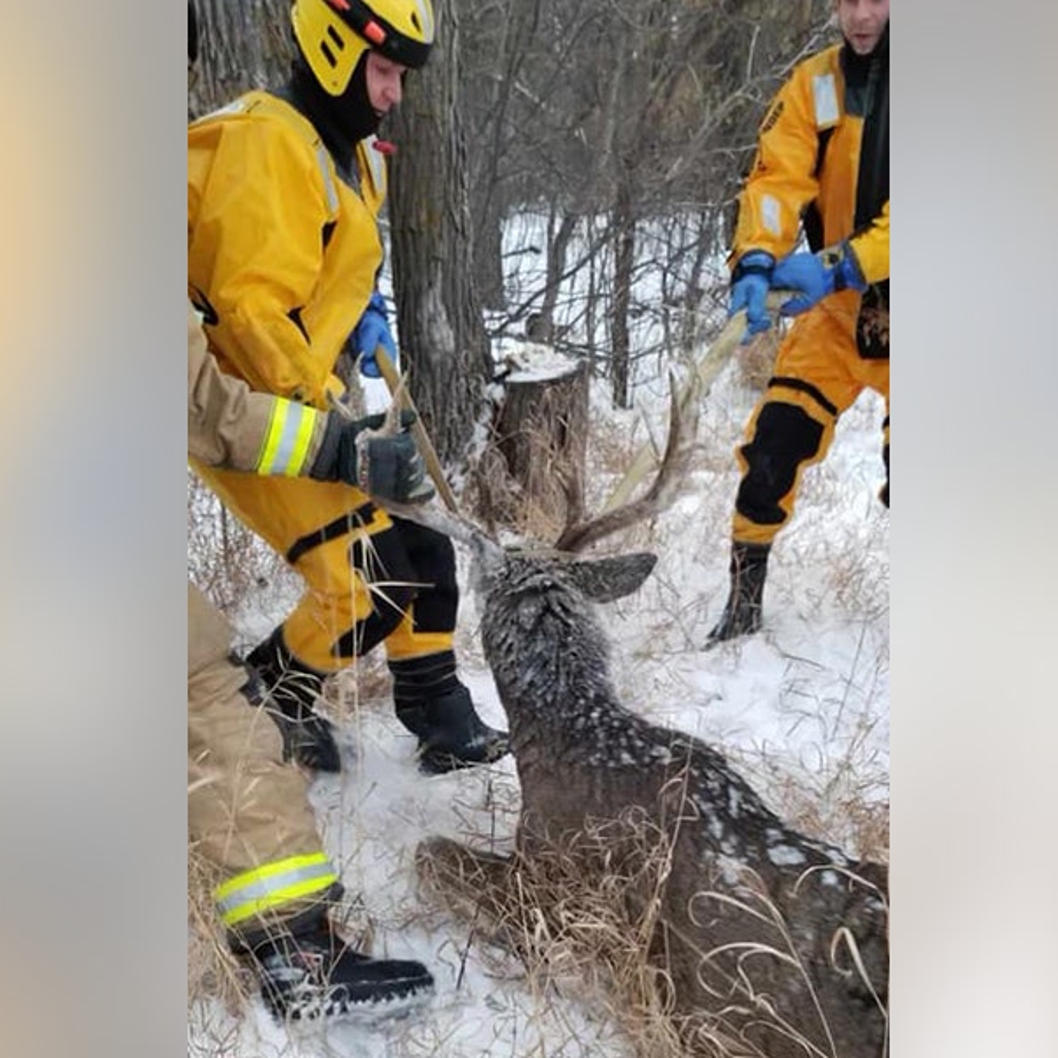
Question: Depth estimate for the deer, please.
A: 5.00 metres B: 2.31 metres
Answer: B

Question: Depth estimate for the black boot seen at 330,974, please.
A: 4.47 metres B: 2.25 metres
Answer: B

